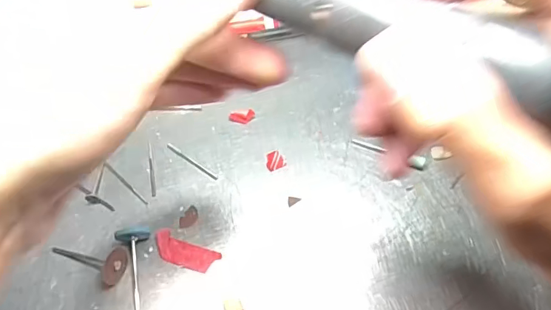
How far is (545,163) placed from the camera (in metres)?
0.12

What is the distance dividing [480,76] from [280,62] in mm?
83

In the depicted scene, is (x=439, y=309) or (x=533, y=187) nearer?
(x=533, y=187)

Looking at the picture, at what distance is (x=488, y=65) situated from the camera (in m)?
0.12

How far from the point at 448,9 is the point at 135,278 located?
0.684 feet

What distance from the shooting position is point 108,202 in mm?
285

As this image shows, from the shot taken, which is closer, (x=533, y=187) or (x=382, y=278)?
(x=533, y=187)

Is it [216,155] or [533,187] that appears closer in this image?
[533,187]

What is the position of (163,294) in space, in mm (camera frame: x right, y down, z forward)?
(-61, 76, 253)

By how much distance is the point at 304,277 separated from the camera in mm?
262

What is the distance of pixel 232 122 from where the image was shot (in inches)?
12.69

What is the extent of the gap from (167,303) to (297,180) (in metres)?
0.11

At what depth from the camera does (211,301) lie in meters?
0.25

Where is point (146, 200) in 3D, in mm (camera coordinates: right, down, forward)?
(-80, 28, 287)

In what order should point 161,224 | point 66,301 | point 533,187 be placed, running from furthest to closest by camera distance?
point 161,224, point 66,301, point 533,187

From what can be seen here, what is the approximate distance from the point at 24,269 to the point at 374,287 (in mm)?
194

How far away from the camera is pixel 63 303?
9.82 inches

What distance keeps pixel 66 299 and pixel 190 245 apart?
71 millimetres

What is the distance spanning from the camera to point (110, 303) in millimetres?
249

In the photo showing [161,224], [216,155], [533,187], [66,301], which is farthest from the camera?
[216,155]

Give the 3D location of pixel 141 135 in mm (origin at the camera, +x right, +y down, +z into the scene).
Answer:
(-91, -13, 315)

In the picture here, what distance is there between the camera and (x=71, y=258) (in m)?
0.26
